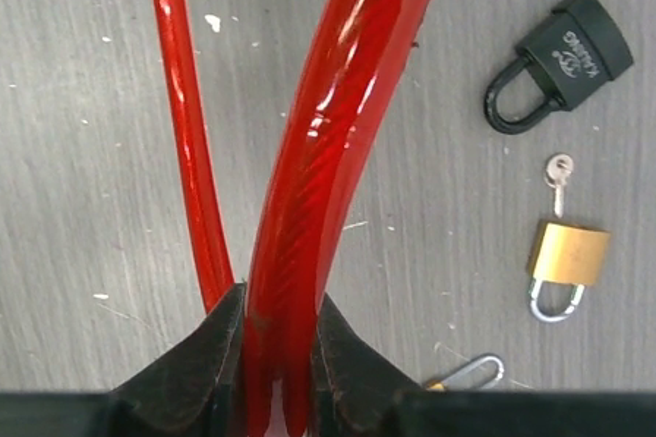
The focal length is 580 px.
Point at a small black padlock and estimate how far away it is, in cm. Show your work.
Location: (579, 52)
Edges: (526, 38), (576, 106)
Apparent span = sqrt((576 - 526)**2 + (106 - 38)**2) = 84 px
Actual span ~ 5.3 cm
Distance = focal length * actual span / apparent span = 580 * 5.3 / 84 = 36.6 cm
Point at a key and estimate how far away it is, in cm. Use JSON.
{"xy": [560, 169], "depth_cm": 38.5}
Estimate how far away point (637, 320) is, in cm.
42.4
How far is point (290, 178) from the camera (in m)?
0.094
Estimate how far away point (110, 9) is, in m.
0.329
